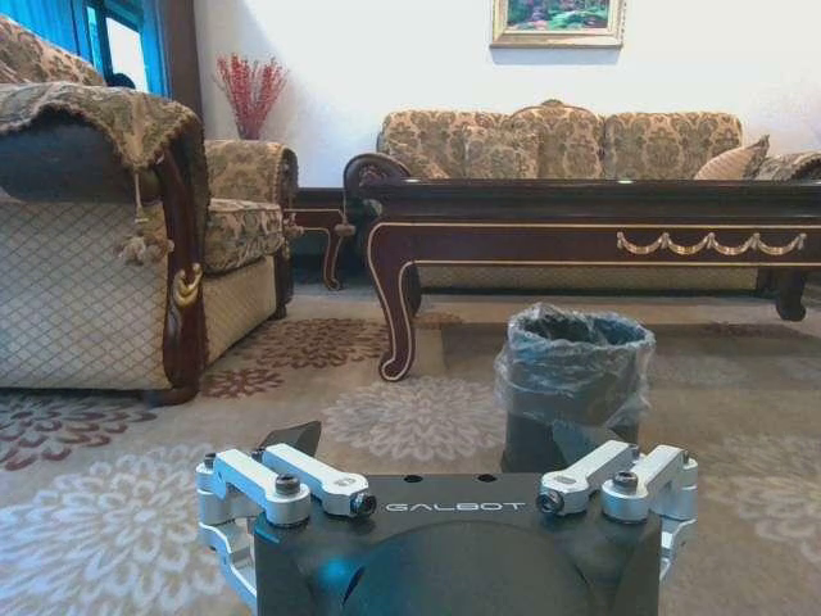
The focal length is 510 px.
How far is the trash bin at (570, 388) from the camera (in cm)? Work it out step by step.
Physical size: about 22.9 cm
Edge pixels: (495, 388), (648, 388)
Size in pixels = 648 - 495 = 153 px
Depth = focal length * physical size / size in pixels = 510 * 22.9 / 153 = 76.3 cm
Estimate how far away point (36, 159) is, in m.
0.885
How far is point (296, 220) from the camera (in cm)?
248.4
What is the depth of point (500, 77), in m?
3.077
